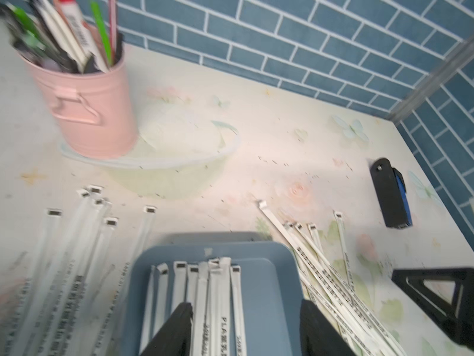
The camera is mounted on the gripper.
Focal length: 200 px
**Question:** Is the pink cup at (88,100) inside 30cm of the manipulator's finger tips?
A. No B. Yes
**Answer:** B

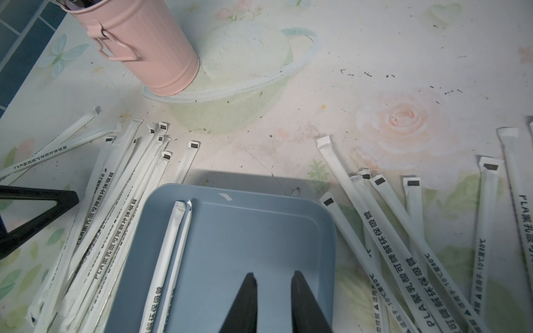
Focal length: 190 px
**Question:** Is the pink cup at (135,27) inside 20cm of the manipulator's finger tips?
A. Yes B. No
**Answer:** B

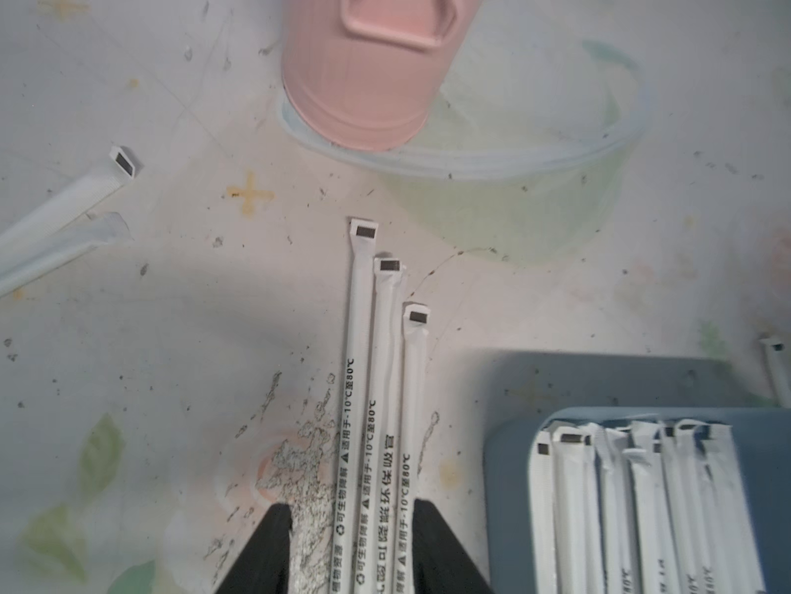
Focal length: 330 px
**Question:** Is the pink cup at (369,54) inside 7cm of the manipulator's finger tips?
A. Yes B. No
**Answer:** B

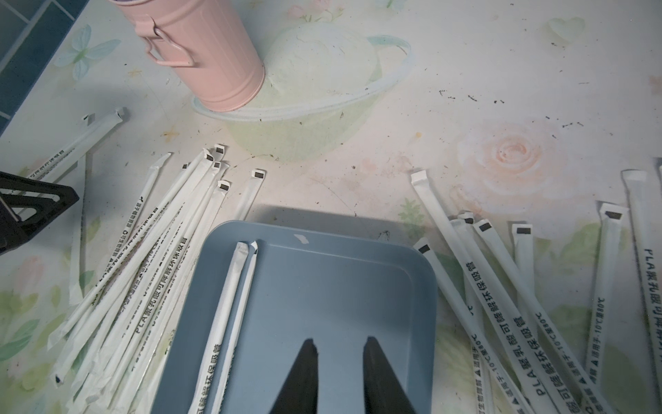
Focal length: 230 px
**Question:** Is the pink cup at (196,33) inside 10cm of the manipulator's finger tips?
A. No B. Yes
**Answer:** A

